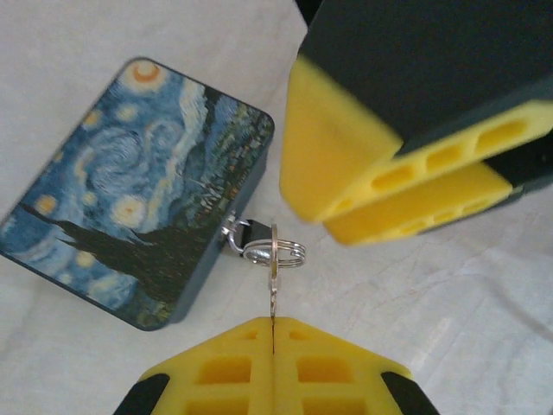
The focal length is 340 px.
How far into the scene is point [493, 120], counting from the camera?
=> 0.063 meters
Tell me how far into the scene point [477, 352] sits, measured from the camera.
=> 0.287 meters
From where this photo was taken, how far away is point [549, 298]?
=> 0.305 meters
